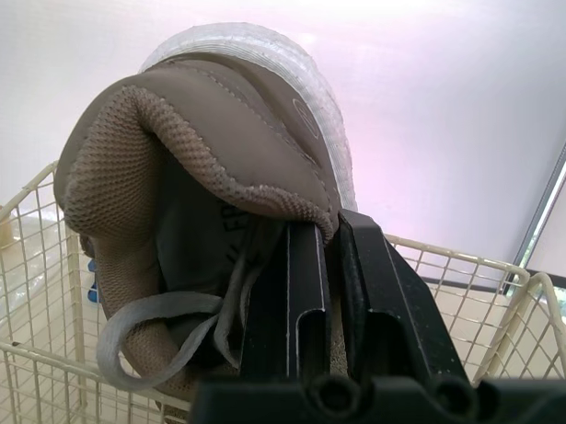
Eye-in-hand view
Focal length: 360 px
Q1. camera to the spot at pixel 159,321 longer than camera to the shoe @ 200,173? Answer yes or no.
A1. yes

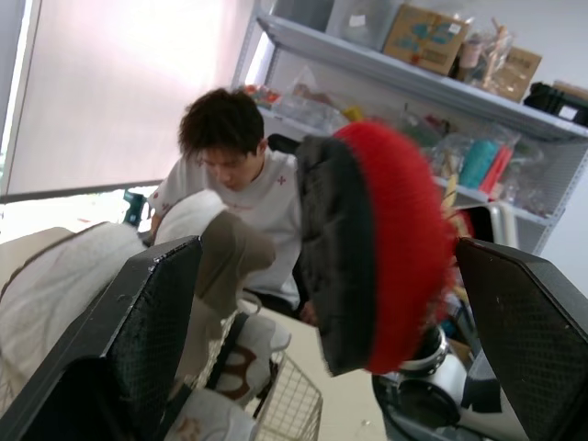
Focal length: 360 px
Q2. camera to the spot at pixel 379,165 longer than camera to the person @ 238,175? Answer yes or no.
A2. no

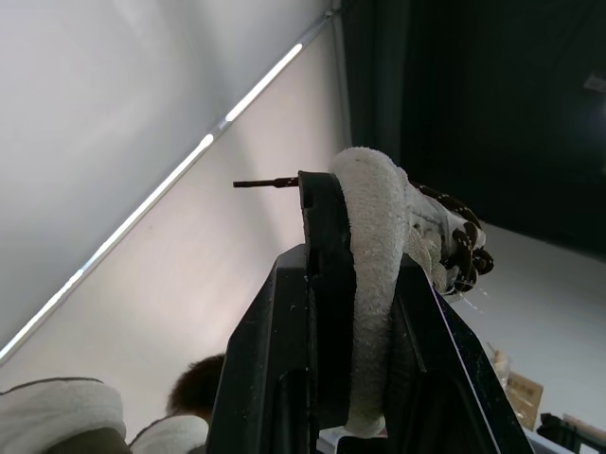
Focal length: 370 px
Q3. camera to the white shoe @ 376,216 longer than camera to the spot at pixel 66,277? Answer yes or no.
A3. no

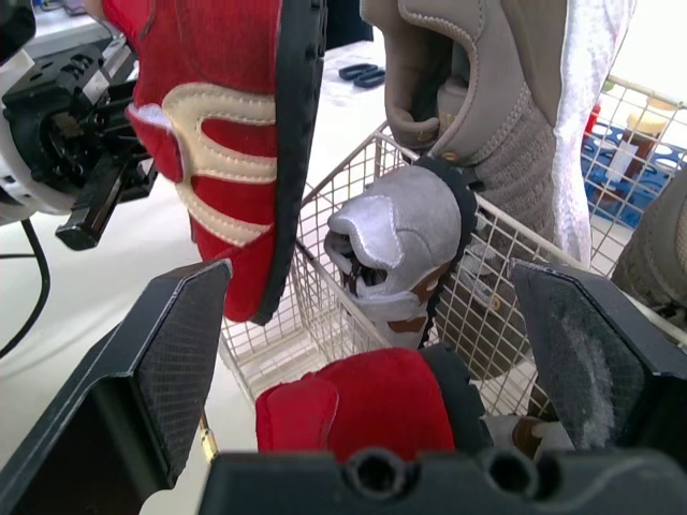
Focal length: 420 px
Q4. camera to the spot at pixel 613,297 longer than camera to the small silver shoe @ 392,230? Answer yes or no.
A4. no

